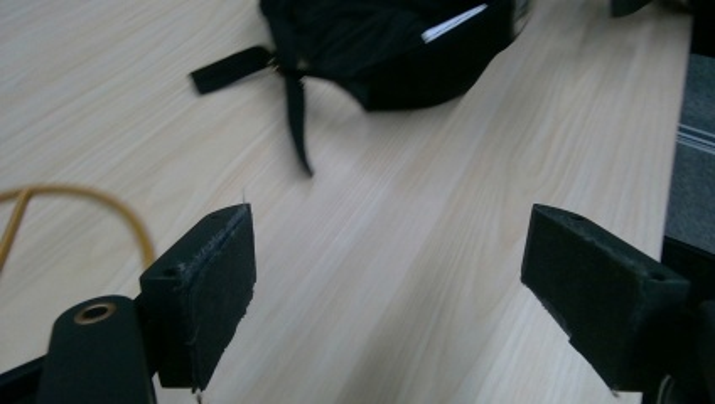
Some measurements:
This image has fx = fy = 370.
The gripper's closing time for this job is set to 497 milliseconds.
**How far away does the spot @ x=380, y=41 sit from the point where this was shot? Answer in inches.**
11.0

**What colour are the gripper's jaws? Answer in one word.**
Black

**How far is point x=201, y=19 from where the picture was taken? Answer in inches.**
12.3

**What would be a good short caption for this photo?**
Open gripper over a wooden surface

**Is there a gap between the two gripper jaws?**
Yes, the jaws are apart with an open gap between them.

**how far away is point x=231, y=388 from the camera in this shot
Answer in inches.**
6.1

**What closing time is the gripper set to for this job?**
The gripper's closing time is set to 497 milliseconds.

